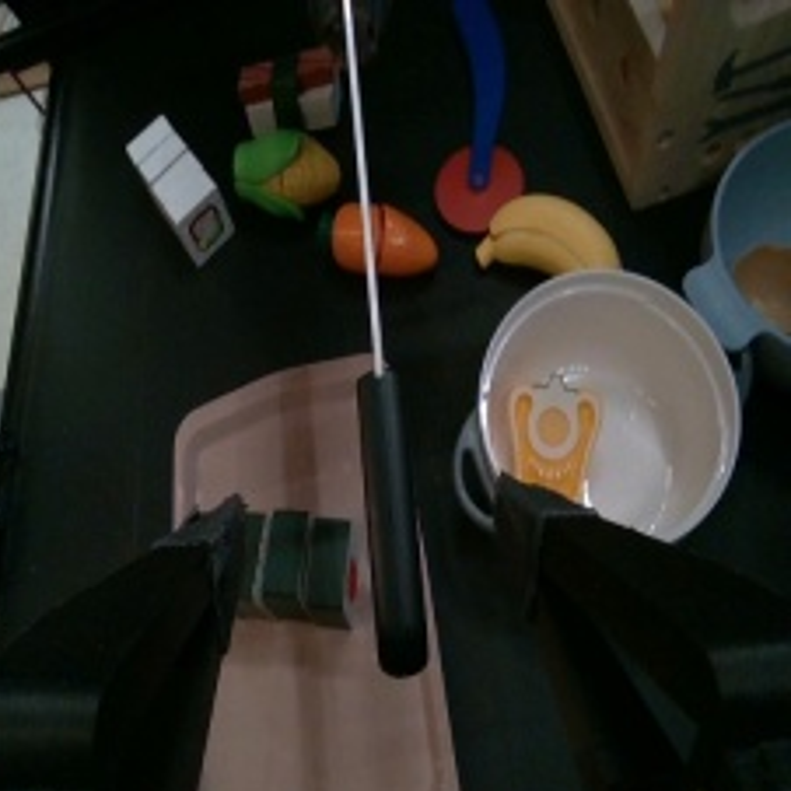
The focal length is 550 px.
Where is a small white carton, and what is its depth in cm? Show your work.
Location: (176, 187)
Endpoints: (160, 203), (207, 174)
Size in the image = sqrt((207 - 160)**2 + (203 - 174)**2) = 55 px
True size ~ 4.2 cm
Depth = focal length * true size / size in the image = 550 * 4.2 / 55 = 42.0 cm
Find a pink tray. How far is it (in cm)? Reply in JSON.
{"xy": [246, 754], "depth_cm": 31.0}
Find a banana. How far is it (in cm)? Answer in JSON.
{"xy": [551, 239], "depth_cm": 34.1}
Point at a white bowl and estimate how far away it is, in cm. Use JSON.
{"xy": [614, 407], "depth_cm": 30.4}
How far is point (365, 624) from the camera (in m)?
0.319
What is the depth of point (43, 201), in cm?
54.7
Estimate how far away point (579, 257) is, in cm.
33.1
